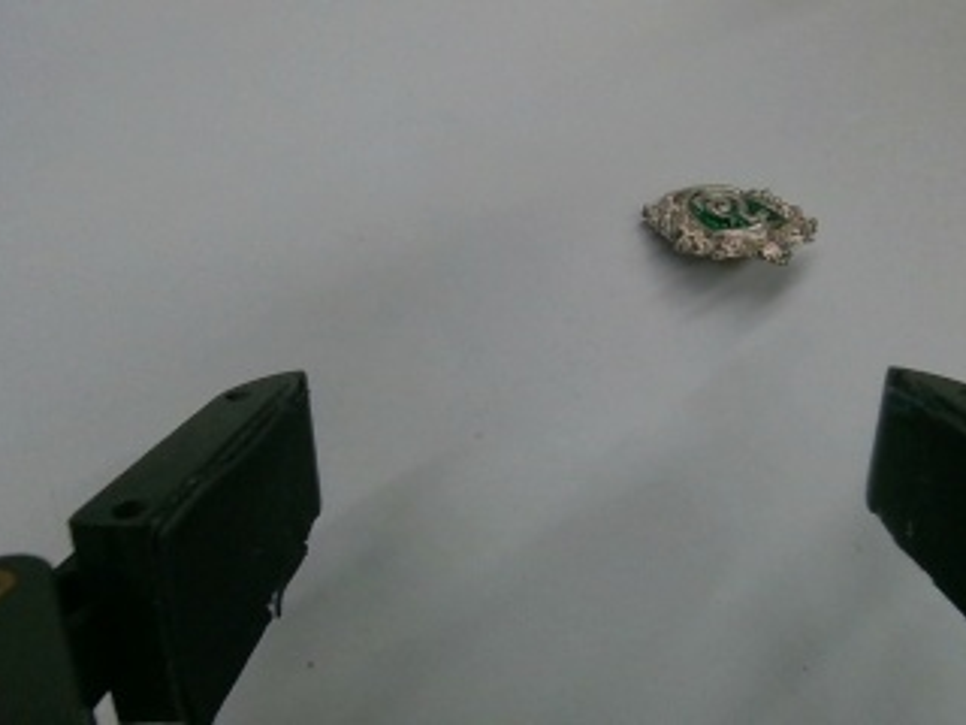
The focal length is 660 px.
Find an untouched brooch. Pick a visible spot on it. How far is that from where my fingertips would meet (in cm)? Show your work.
Where the fingertips would meet: at (584, 400), depth ≈ 11.2 cm
Untouched brooch: at (722, 222), depth ≈ 14.6 cm
Ahead = object depth − fingertip depth = 14.6 − 11.2 = 3.4 cm
Right of the fingertips ≈ 3.4 cm
Down from the fingertips ≈ -3.8 cm
Total distance = √(ahead² + right² + down²) = √(3.4² + 3.4² + (-3.8)²) = 6.1 cm
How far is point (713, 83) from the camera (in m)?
0.190
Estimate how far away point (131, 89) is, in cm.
17.9
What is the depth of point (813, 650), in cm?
10.8
